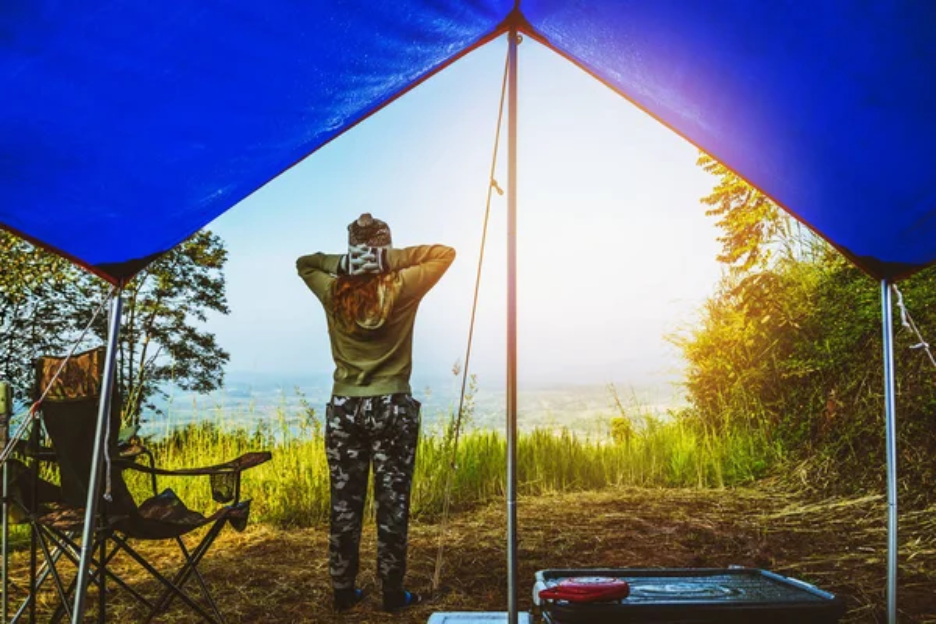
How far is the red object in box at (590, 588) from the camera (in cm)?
209.2
